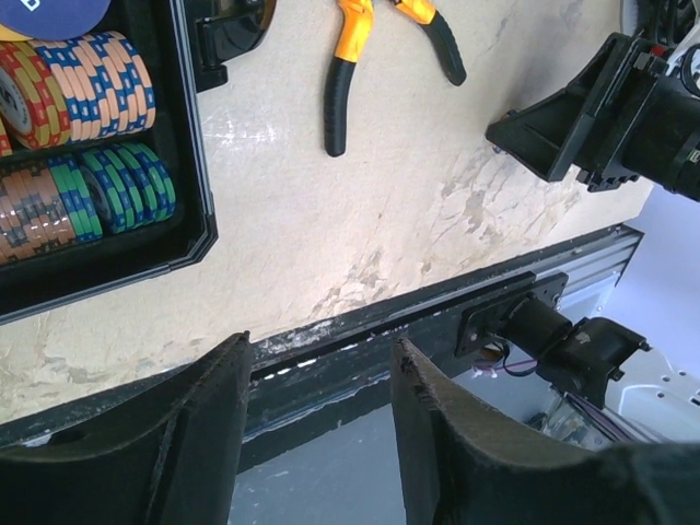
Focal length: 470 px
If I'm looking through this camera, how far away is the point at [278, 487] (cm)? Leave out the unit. 48.4
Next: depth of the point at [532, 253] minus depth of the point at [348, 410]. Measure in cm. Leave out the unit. 7.7
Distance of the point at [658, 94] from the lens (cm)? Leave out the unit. 29.8
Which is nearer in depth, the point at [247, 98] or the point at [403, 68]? point at [247, 98]
